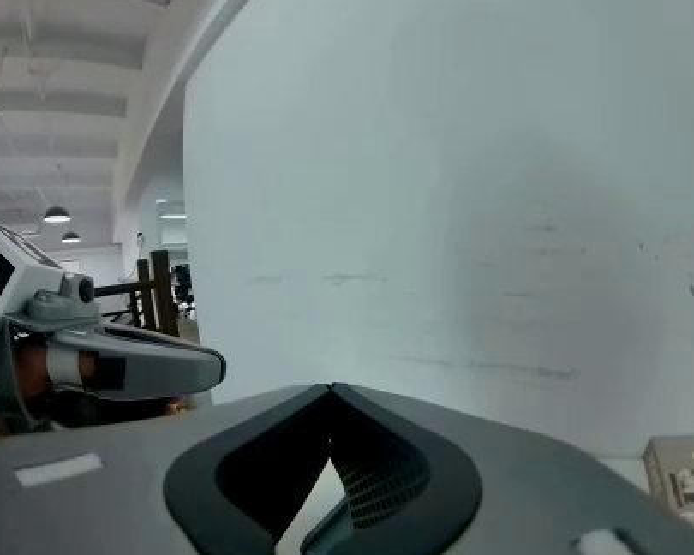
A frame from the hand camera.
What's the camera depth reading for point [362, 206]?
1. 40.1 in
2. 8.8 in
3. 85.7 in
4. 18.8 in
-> 4. 18.8 in
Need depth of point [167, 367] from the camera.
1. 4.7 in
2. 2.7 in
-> 1. 4.7 in
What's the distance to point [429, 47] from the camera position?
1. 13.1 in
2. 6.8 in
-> 1. 13.1 in
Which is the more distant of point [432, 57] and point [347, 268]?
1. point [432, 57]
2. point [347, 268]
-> 2. point [347, 268]
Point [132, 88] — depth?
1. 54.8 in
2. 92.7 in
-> 2. 92.7 in
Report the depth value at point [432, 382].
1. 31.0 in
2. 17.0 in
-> 2. 17.0 in
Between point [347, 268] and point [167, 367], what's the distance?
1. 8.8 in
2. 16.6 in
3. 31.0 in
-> 2. 16.6 in
